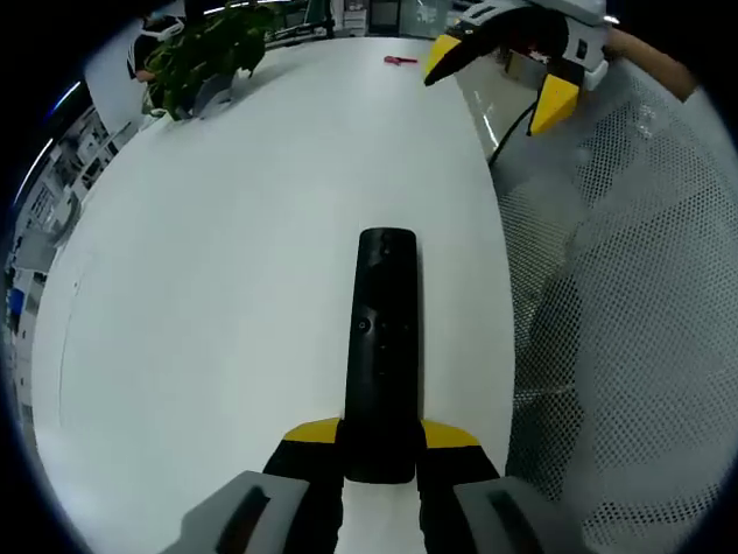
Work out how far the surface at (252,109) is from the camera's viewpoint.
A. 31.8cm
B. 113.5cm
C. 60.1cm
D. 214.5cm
A
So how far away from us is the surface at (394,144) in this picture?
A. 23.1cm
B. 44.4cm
A
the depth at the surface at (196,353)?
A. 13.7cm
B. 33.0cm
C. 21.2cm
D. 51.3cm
A
